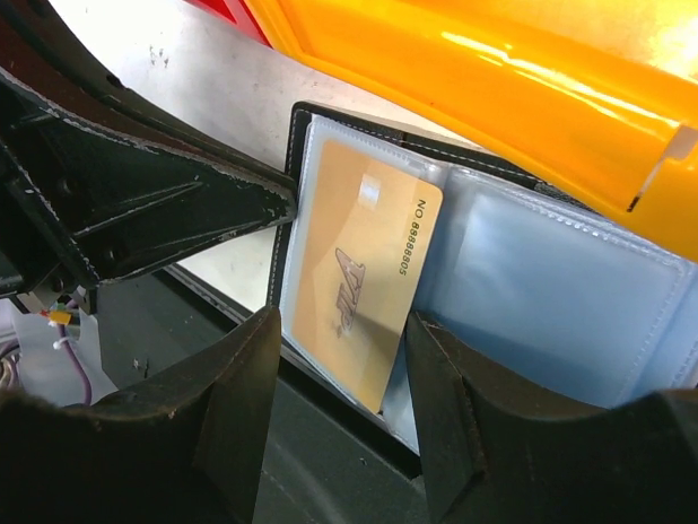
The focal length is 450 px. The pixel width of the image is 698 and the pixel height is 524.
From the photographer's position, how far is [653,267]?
0.103 m

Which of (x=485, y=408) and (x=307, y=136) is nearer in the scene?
(x=485, y=408)

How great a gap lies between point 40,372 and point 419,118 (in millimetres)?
677

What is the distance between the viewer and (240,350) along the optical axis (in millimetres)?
101

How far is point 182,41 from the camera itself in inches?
8.90

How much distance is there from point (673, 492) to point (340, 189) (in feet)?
0.445

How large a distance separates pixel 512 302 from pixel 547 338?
1.3 centimetres

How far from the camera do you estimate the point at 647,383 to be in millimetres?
107

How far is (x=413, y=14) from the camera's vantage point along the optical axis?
0.084 metres

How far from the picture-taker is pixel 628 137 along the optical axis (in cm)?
6.6

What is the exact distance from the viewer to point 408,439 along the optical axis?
16.3 centimetres

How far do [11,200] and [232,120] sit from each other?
0.315 feet

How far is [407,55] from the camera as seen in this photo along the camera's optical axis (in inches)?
3.62

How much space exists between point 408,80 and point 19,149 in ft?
0.418

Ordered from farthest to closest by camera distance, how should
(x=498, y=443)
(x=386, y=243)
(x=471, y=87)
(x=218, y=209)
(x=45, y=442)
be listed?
(x=218, y=209)
(x=386, y=243)
(x=471, y=87)
(x=498, y=443)
(x=45, y=442)

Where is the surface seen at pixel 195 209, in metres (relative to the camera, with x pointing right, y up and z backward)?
(-0.058, 0.020, -0.169)

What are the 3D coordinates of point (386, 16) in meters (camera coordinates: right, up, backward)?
(0.008, 0.049, -0.087)

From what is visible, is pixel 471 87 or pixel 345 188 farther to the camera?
pixel 345 188

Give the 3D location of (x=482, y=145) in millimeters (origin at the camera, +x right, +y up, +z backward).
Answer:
(28, 25, -94)

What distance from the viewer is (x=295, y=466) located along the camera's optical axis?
22.5 centimetres

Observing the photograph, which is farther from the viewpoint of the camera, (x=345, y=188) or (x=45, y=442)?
(x=345, y=188)

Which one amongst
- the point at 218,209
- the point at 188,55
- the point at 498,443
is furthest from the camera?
the point at 188,55
